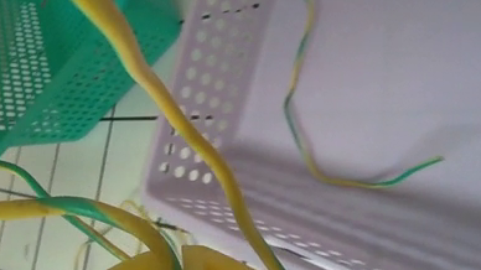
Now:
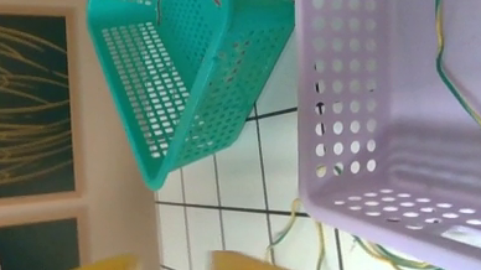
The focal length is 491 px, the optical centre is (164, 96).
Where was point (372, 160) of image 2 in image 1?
[209, 173]
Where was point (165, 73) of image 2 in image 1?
[33, 55]
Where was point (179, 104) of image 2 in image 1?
[38, 88]
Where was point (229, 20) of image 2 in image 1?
[122, 9]
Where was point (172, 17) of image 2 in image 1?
[57, 6]
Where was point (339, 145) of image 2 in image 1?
[186, 150]
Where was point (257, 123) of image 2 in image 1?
[111, 124]
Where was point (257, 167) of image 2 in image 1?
[97, 167]
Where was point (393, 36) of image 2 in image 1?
[257, 72]
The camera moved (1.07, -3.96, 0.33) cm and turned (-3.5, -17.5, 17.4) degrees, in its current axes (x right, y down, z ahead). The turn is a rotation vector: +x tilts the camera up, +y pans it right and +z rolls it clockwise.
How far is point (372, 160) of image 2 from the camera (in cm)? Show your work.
In image 1: (209, 173)
Lens distortion: small
Corrected for the turn = (209, 173) rotated by (3.5, 17.5, -17.4) degrees = (385, 106)
Disparity in y = 106 − 160 = -54 px
Pixels from centre = 106 − 96 = 10 px
Depth = (focal length × move down − pixels from centre × move ahead) / disparity = (491 × (-3.96) − 10 × 0.33) / (-54) = (-1944.36 − 3.3) / (-54) = -1947.66 / (-54) = 36.1 cm
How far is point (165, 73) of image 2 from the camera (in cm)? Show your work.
In image 1: (33, 55)
Lens distortion: small
Corrected for the turn = (33, 55) rotated by (3.5, 17.5, -17.4) degrees = (173, 44)
Disparity in y = 44 − 73 = -29 px
Pixels from centre = 44 − 96 = -52 px
Depth = (focal length × move down − pixels from centre × move ahead) / disparity = (491 × (-3.96) − (-52) × 0.33) / (-29) = (-1944.36 − (-17.16)) / (-29) = -1927.2 / (-29) = 66.5 cm
